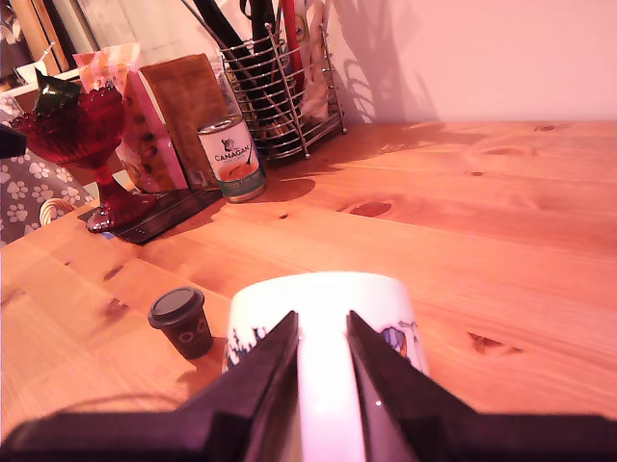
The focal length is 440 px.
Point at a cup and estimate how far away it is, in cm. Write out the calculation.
Location: (176, 313)
Edge pixels: (162, 295), (211, 343)
Size in pixels = √((211 − 162)² + (343 − 295)²) = 69 px
Real size ≈ 4.6 cm
Distance = focal length × real size / size in pixels = 440 × 4.6 / 69 = 29.3 cm
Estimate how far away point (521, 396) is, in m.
0.208
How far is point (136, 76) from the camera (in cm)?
52.6
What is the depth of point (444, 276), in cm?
29.8
